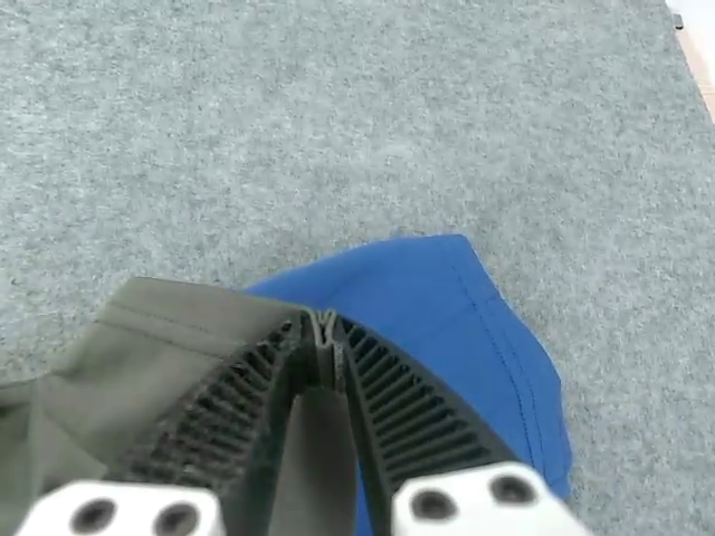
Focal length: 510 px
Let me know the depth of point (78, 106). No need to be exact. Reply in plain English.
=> Looks like 0.27 metres.
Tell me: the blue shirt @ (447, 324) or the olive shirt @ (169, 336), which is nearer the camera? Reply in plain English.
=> The olive shirt is nearer the lens.
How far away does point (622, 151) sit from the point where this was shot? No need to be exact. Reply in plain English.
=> Its depth is about 0.35 metres.
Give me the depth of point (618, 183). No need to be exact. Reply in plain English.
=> I'd estimate 0.34 metres.
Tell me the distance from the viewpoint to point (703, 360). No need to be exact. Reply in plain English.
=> Point (703, 360) sits about 0.31 metres away.
